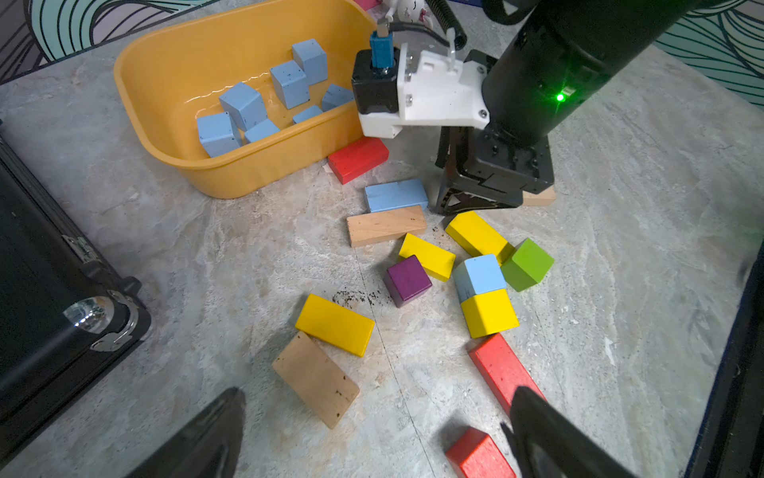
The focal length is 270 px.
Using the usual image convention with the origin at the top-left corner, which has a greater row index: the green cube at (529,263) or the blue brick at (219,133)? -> The green cube.
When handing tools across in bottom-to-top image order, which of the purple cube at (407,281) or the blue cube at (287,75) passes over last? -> The blue cube.
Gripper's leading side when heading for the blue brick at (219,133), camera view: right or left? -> Left.
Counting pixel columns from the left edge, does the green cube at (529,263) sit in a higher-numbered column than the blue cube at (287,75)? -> Yes.
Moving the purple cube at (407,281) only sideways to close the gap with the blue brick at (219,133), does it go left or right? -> Left.
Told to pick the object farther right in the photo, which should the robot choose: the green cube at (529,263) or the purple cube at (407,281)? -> The green cube.
